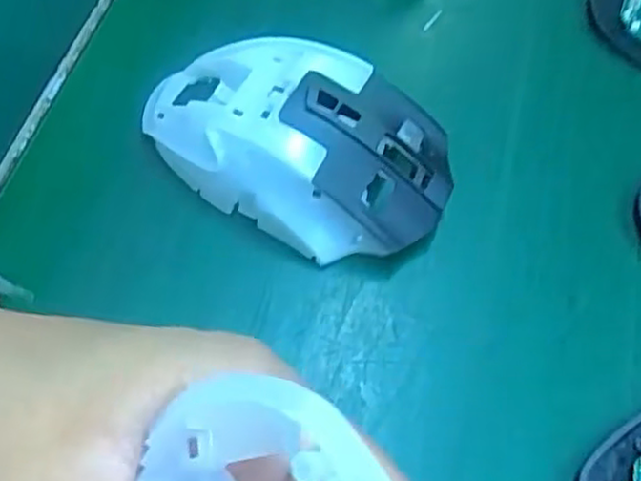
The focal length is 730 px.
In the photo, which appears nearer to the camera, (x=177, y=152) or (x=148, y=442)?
(x=148, y=442)

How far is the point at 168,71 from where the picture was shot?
0.29 meters

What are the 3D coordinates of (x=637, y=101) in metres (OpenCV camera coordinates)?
(0.130, -0.058, 0.313)

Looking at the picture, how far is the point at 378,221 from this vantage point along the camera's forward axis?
254mm

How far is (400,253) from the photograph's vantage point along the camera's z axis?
25.8cm

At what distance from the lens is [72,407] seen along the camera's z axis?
0.12 metres

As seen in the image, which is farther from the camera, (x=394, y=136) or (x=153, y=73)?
(x=153, y=73)

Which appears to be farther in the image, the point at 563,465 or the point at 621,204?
the point at 621,204

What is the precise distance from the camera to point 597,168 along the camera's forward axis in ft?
0.95

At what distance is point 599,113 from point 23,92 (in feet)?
0.77

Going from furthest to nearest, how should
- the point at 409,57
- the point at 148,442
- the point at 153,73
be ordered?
1. the point at 409,57
2. the point at 153,73
3. the point at 148,442

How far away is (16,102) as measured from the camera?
28.5cm

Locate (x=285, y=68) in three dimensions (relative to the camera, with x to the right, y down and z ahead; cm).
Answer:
(-1.3, -6.2, 26.2)

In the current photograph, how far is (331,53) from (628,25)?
14.4 centimetres

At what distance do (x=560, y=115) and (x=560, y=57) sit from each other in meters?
0.03

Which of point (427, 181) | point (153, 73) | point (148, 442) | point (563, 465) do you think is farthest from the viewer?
point (153, 73)

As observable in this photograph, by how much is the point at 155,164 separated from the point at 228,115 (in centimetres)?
4.2

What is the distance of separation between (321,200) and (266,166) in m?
0.02

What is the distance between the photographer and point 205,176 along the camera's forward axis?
10.22 inches

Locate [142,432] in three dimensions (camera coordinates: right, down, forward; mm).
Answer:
(-30, 33, 124)

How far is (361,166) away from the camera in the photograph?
25.1 cm

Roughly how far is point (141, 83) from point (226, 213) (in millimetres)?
70

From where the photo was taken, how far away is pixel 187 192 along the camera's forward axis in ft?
0.89
